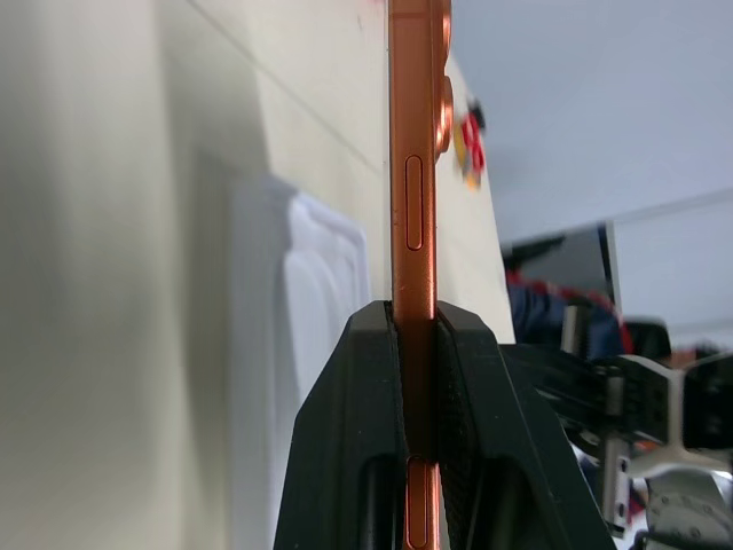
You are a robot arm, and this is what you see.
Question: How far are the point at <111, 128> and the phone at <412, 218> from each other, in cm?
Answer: 12.7

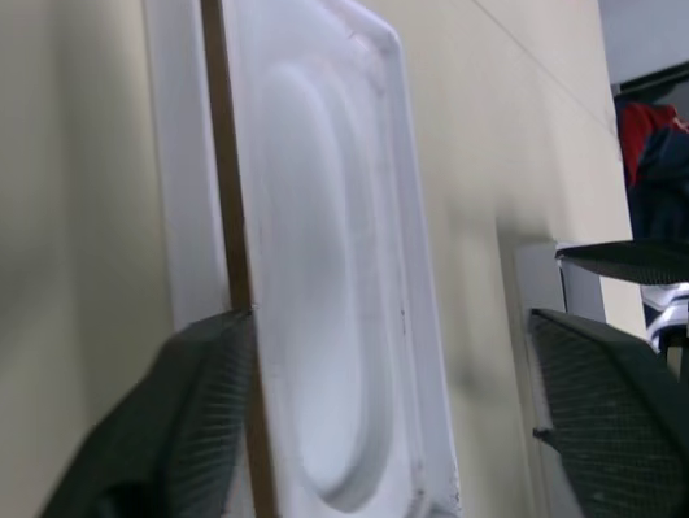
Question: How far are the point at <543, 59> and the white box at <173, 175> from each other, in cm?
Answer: 39.2

